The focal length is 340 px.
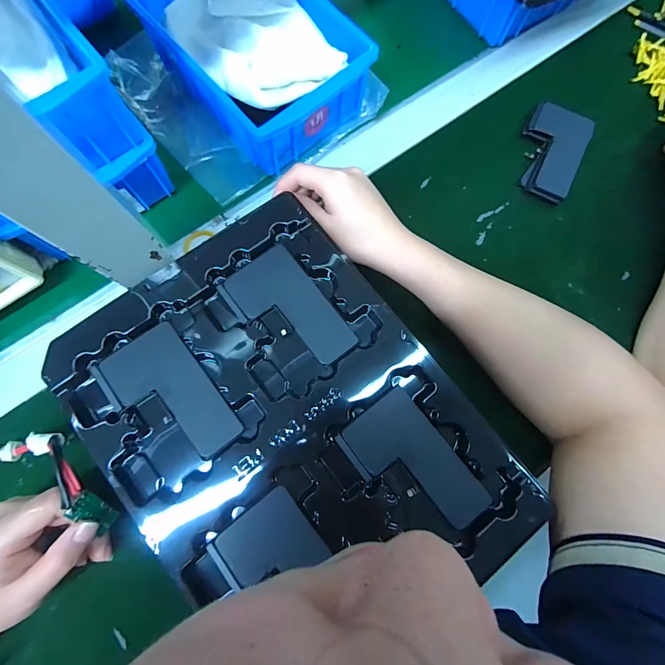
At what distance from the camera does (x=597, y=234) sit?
0.33m

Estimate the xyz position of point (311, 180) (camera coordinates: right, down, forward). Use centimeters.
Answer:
(-1.7, -12.1, 27.3)

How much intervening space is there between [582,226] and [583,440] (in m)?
0.21

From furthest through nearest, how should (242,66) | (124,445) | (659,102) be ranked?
(659,102) > (242,66) > (124,445)

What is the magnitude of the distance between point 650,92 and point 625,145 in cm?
7.6

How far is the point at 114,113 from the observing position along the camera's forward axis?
0.24 m

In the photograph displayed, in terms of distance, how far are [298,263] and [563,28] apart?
1.364 feet

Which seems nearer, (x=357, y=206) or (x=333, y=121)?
(x=357, y=206)

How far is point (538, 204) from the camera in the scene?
1.094 feet

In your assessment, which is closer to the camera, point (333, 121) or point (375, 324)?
point (375, 324)

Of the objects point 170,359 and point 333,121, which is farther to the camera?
point 333,121

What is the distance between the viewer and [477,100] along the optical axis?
0.36m

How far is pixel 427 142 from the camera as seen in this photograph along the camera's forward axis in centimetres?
34.7

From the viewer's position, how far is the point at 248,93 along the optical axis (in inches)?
12.06

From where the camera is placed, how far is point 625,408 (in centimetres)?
22.5

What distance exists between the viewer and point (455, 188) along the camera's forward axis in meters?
0.34

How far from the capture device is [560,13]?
1.249 ft

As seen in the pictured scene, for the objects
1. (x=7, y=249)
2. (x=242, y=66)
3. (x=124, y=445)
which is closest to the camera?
(x=124, y=445)

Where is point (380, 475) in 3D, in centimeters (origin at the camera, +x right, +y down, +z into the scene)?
(3.2, 9.5, 22.8)

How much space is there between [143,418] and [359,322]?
0.523 ft

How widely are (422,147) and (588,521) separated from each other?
33.7cm

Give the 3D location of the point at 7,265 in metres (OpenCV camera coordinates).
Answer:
(-0.248, -0.051, 0.263)

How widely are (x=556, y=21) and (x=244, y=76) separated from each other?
35.1 cm
